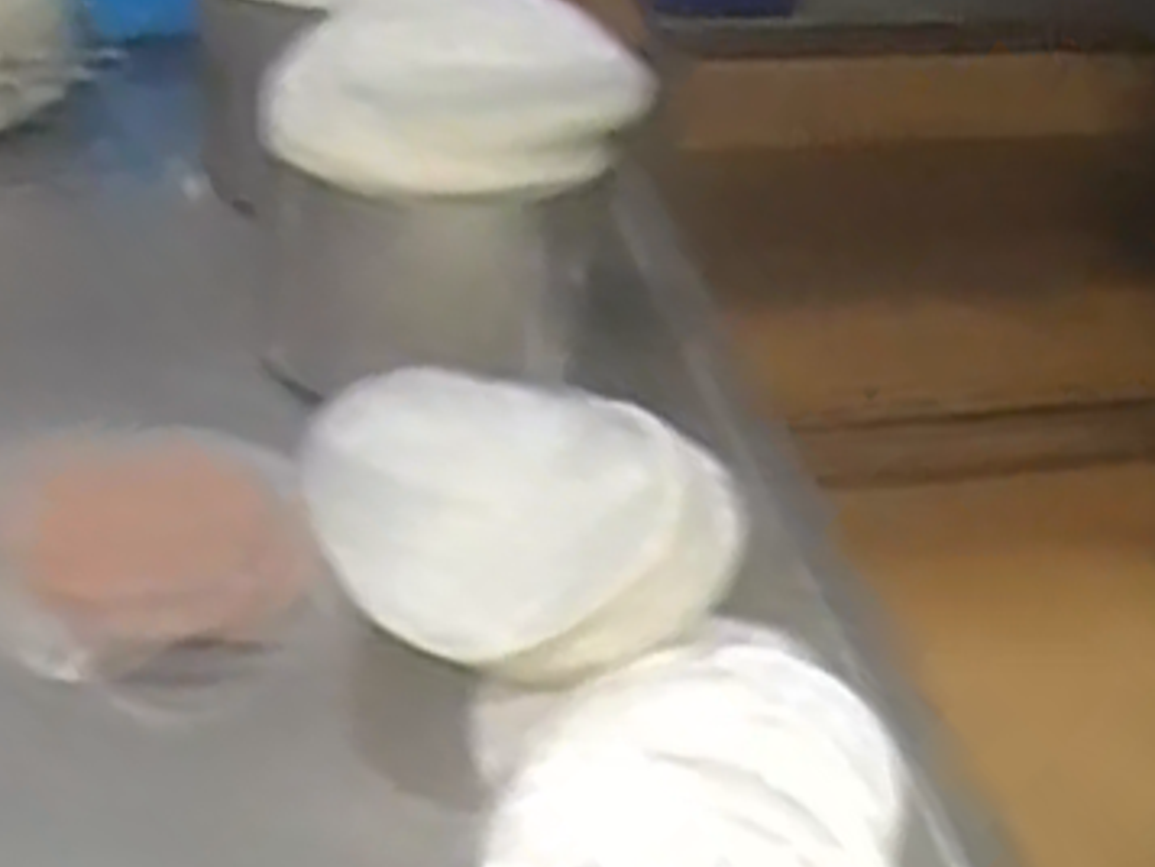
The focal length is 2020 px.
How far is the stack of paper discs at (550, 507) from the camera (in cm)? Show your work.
Opposite edges: (303, 501), (742, 563)
True size: about 15.8 cm
Size in pixels = sqrt((742 - 303)^2 + (563 - 501)^2) = 443 px
Depth = focal length * true size / size in pixels = 2020 * 15.8 / 443 = 72.0 cm
